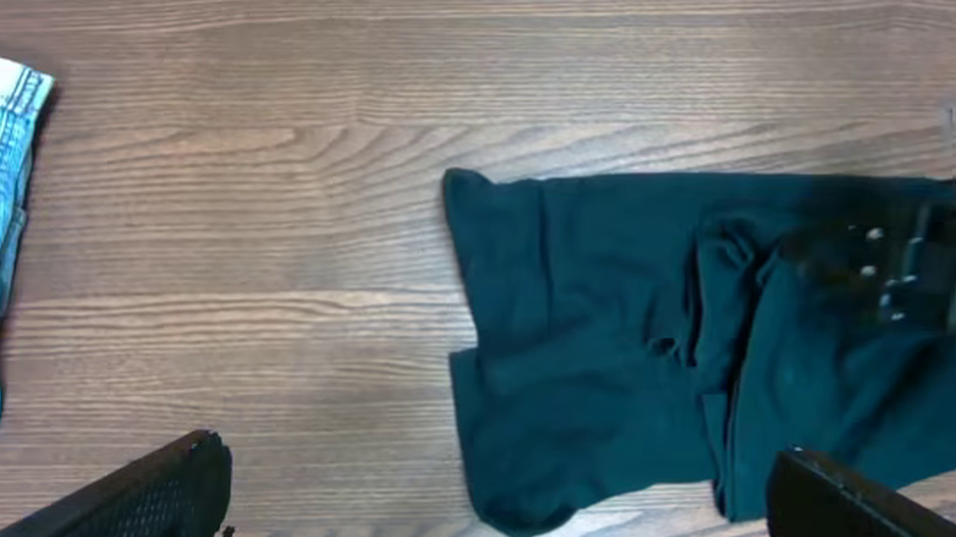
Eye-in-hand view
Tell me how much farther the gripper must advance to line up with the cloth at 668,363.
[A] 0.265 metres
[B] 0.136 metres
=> [A] 0.265 metres
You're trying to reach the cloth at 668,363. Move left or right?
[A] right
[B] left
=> [A] right
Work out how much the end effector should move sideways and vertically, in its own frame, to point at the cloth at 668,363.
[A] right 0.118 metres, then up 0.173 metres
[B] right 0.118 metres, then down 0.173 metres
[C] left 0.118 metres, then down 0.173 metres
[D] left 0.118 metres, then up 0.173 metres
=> [B] right 0.118 metres, then down 0.173 metres
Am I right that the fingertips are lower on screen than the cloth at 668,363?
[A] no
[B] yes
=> [B] yes
